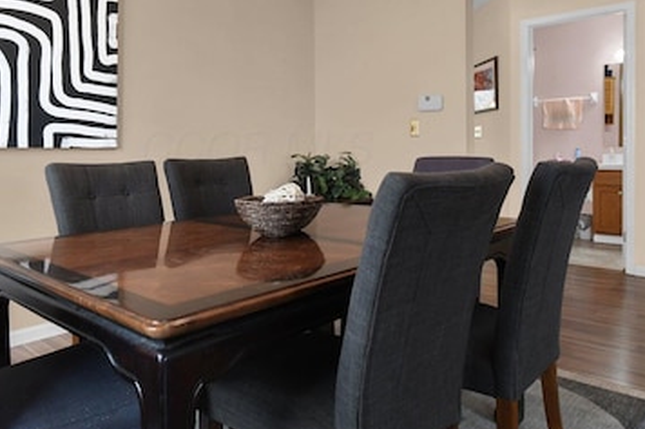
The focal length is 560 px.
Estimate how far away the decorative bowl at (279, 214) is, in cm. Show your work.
Opposite edges: (235, 205), (322, 206)
Actual span ≈ 27.3 cm
Span in the image = sqrt((322 - 235)^2 + (206 - 205)^2) = 87 px
Distance from the camera = focal length * actual span / span in the image = 560 * 27.3 / 87 = 175.7 cm
